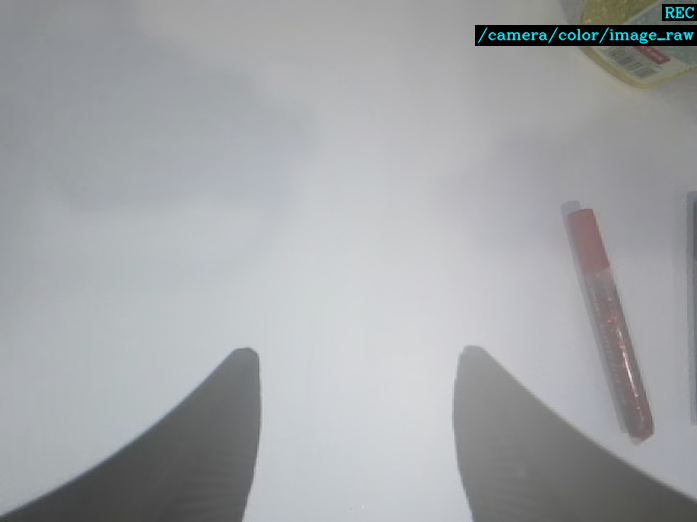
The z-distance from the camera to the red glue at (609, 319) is 11 inches.
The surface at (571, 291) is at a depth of 11 inches.
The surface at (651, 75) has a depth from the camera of 11 inches.
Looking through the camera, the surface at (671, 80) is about 12 inches away.
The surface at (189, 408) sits 4 inches from the camera.
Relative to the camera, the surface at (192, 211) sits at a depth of 11 inches.
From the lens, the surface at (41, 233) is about 10 inches away.
